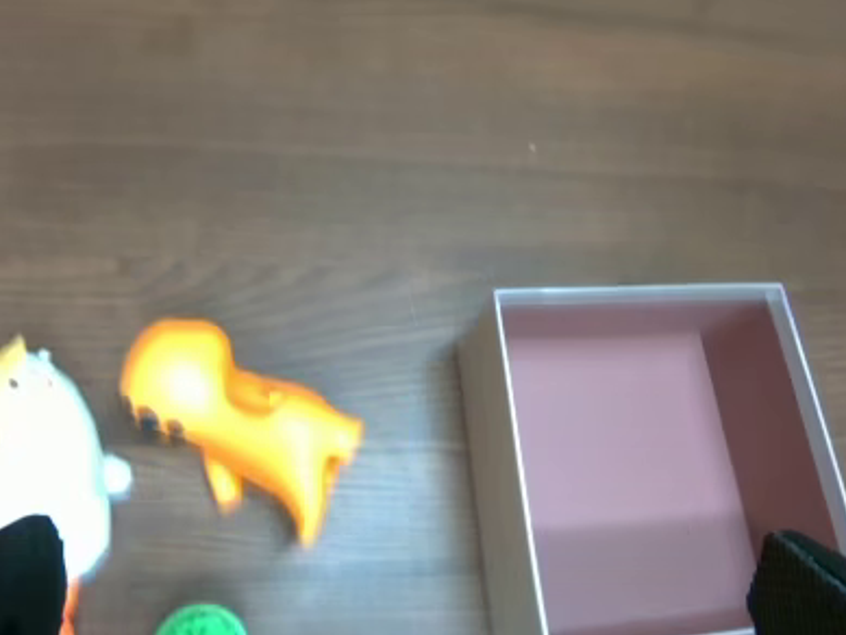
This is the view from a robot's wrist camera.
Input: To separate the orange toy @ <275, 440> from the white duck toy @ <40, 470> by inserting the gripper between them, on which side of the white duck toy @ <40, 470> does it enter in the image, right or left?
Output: right
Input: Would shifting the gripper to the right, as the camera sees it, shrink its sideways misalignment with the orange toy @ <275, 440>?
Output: no
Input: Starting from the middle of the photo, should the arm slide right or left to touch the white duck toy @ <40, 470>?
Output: left
